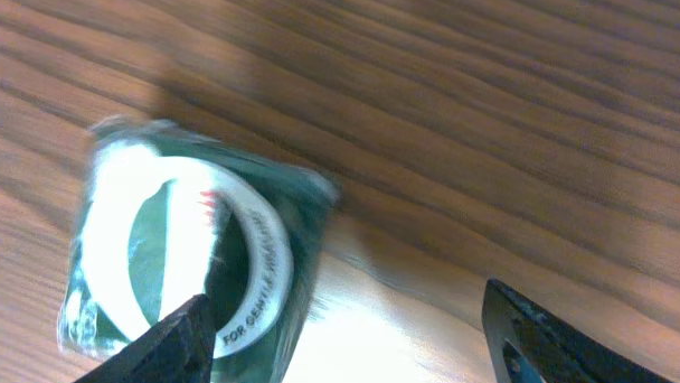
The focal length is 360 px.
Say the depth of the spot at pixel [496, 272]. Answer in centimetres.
11 cm
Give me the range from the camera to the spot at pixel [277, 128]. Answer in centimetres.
11 cm
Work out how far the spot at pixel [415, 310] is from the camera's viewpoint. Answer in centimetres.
11 cm
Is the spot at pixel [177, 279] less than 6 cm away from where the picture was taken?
no
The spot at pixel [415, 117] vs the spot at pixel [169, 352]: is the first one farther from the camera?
yes
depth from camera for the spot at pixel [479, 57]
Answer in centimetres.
11 cm
